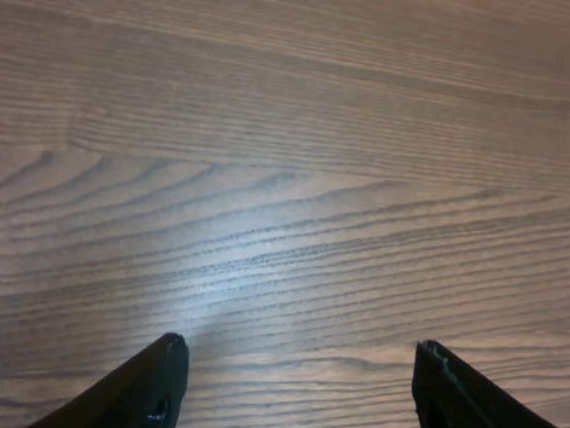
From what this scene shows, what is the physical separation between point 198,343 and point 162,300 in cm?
3.3

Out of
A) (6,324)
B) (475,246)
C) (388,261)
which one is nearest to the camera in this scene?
(6,324)

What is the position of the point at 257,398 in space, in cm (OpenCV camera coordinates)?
(-1.6, 11.0, 23.3)

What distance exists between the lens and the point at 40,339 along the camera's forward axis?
20.8 cm

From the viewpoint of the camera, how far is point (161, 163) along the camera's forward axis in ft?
0.810

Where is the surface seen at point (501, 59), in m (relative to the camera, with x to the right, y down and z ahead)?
(0.209, -0.149, 0.367)

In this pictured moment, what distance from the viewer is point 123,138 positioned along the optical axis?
24.3 cm

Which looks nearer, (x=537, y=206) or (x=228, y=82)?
(x=228, y=82)

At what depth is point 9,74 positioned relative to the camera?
232 mm

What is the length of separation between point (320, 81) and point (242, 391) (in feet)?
0.725

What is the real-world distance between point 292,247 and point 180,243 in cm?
7.1

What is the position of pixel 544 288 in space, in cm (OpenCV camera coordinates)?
(22.1, 6.3, 32.1)

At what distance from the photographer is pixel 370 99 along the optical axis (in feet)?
1.010

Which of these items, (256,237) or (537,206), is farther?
(537,206)

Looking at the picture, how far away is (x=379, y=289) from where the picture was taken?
27.4 cm

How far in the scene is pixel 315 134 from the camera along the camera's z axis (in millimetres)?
285

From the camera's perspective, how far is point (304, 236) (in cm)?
26.5

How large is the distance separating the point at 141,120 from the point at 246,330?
0.146m

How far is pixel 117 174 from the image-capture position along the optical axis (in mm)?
238

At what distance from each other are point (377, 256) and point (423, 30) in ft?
0.694

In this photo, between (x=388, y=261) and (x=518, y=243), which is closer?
(x=388, y=261)

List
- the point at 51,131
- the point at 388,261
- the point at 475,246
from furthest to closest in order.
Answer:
the point at 475,246, the point at 388,261, the point at 51,131

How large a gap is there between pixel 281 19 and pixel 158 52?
0.320 ft
